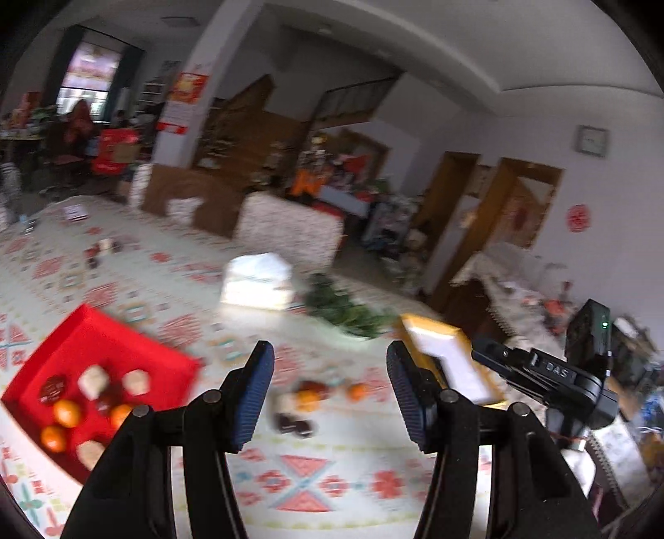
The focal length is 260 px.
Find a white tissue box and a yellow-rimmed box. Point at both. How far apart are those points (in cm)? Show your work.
White tissue box: pixel (257, 282), depth ≈ 50.0 cm
Yellow-rimmed box: pixel (450, 361), depth ≈ 63.0 cm
Difference in the image plane ≈ 52.9 cm
Depth difference = 63.0 − 50.0 = 13.0 cm
Total distance = √(difference in the image plane² + depth difference²) = √(52.9² + 13.0²) = 54.5 cm
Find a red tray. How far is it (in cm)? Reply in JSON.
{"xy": [125, 344], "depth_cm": 28.2}
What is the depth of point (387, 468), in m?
0.295
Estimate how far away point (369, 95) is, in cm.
380.3
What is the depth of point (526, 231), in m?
2.387
